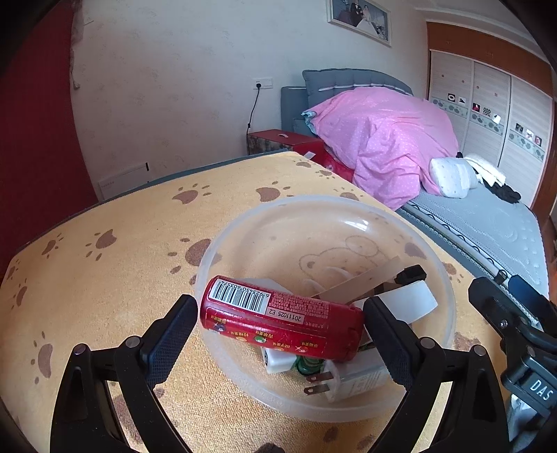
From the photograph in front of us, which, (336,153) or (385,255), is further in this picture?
(336,153)

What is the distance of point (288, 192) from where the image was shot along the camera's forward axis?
1.050 ft

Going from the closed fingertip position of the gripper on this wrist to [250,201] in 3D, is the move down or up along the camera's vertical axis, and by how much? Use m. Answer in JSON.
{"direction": "up", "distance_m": 0.084}

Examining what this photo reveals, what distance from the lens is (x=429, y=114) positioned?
3.818 feet

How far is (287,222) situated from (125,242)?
21.4 centimetres

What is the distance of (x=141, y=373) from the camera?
48 mm

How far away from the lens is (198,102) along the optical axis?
1194mm

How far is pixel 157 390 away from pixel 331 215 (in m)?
0.251

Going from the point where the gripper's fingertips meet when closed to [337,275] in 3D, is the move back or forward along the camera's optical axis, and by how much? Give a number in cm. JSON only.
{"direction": "forward", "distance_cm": 7.0}

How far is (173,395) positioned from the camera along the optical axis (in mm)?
111

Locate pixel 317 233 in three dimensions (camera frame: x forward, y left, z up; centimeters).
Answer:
(24.6, -4.4, 0.3)

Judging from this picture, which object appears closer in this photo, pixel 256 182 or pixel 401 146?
pixel 256 182

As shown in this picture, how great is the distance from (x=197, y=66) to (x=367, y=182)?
1.337 meters

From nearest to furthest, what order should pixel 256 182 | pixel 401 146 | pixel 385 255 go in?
pixel 385 255 < pixel 256 182 < pixel 401 146

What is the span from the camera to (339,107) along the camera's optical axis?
1.288m

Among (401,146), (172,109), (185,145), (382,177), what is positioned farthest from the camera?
(185,145)

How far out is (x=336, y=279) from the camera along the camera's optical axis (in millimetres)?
197

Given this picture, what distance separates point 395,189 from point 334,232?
3.015 feet

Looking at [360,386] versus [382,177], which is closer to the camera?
[360,386]

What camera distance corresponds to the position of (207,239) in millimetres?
239

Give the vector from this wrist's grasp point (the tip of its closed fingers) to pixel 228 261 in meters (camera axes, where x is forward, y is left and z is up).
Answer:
(0.083, 0.051, 0.010)

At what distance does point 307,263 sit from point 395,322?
0.135 metres

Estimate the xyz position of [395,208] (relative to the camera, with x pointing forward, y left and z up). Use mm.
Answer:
(1015, -620, 149)

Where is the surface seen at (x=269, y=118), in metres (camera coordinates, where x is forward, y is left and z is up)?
(1.518, 0.074, 0.929)

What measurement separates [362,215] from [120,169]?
1561 millimetres

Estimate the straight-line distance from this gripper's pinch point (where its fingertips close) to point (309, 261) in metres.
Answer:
0.091

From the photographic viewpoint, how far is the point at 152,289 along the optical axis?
0.182 metres
